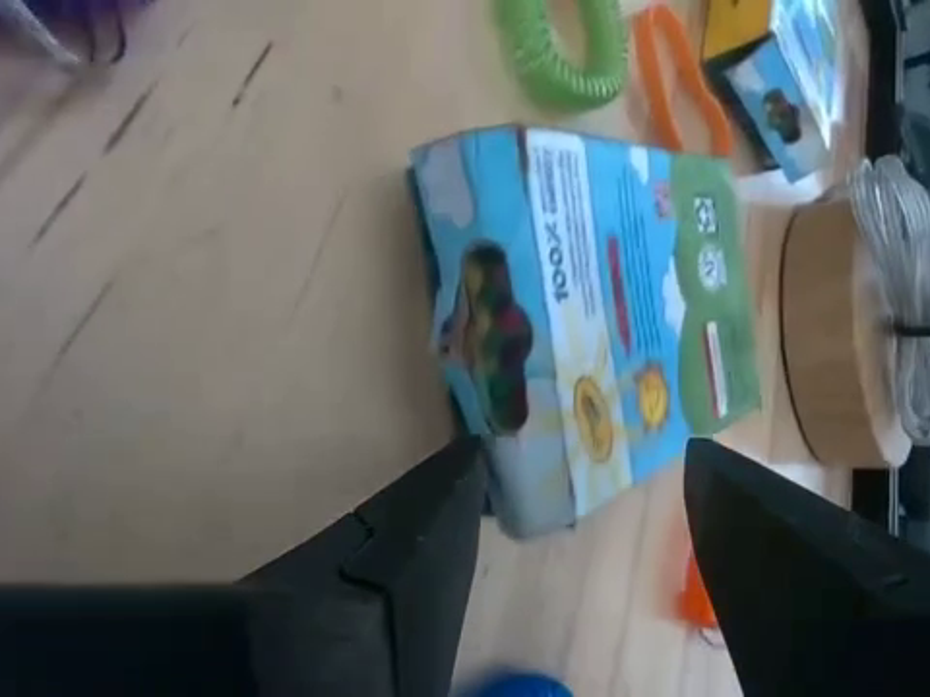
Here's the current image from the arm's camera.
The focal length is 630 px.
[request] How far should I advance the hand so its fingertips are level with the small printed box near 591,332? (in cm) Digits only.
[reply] 1.7
